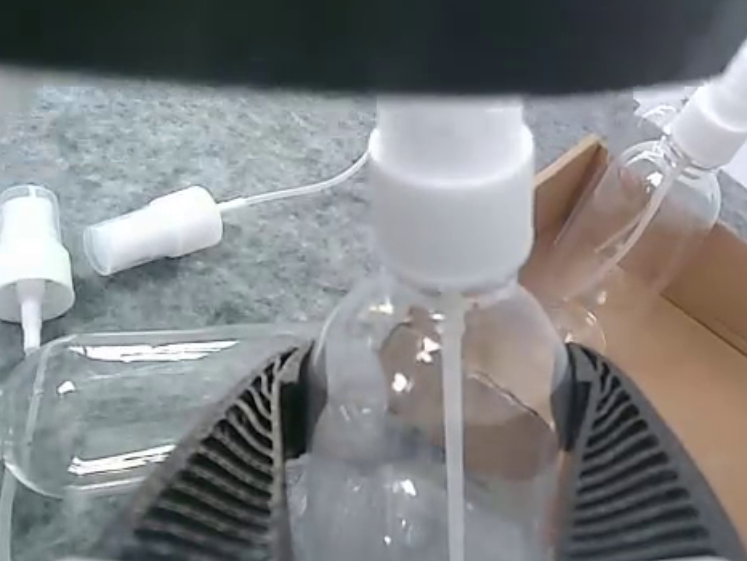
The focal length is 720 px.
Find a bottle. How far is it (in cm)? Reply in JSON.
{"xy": [95, 406], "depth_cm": 21.0}
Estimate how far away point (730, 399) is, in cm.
31.8
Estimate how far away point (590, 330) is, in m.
0.313
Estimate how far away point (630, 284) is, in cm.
28.8
